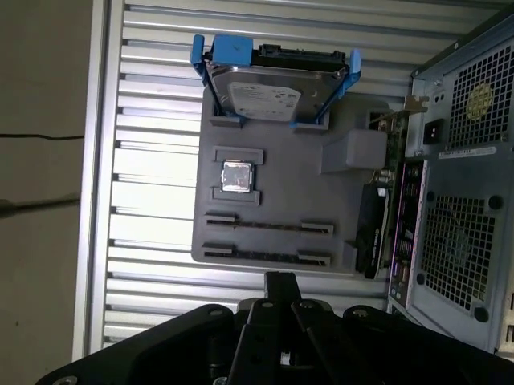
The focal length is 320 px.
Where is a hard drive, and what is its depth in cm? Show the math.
Position in the image: (270, 91)
Edges: (198, 72), (346, 90)
Size in pixels = √((346 − 198)² + (90 − 72)²) = 149 px
Real size ≈ 11.2 cm
Depth = focal length × real size / size in pixels = 320 × 11.2 / 149 = 24.1 cm
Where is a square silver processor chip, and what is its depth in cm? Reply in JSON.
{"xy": [237, 176], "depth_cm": 35.5}
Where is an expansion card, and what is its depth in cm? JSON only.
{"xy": [374, 232], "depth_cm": 30.0}
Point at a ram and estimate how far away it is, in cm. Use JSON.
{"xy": [271, 225], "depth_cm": 36.6}
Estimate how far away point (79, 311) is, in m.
0.376
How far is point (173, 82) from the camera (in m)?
0.370
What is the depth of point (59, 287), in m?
1.198
